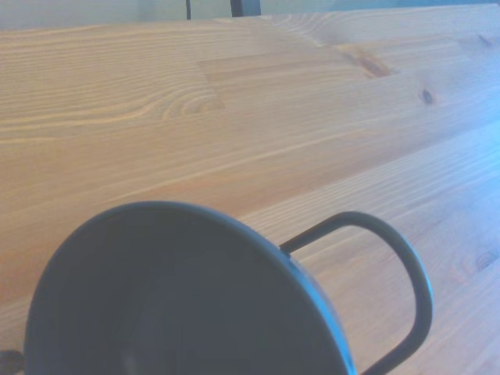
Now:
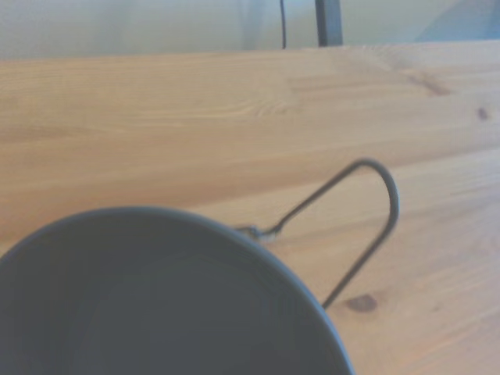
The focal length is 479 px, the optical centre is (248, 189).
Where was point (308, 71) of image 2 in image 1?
[224, 50]
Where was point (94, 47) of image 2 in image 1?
out of view
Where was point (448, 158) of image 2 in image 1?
[399, 158]
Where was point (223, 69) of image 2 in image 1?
[107, 50]
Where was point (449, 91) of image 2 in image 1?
[390, 71]
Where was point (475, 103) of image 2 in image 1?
[418, 84]
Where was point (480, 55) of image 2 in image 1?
[416, 24]
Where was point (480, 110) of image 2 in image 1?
[425, 93]
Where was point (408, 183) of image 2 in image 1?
[359, 197]
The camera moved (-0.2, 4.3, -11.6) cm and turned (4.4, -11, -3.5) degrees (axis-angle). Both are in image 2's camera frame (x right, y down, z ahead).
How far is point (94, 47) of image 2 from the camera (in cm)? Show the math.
Same point in image 1: out of view, so can't triangulate
Depth by eye ≈ 74.7 cm
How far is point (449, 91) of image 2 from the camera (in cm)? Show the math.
Same point in image 1: (390, 71)
Lens distortion: small
Without the rotation = (390, 71) rotated by (-4.4, 11, 3.5) degrees = (501, 114)
Parallax in x = 501 − 449 = 52 px
Pixels from centre = 501 − 248 = 253 px
Depth = (focal length × move right − pixels from centre × move ahead) / parallax = (479 × (-0.2) − 253 × (-11.6)) / 52 = (-95.8 − (-2934.8)) / 52 = 2839 / 52 = 54.6 cm
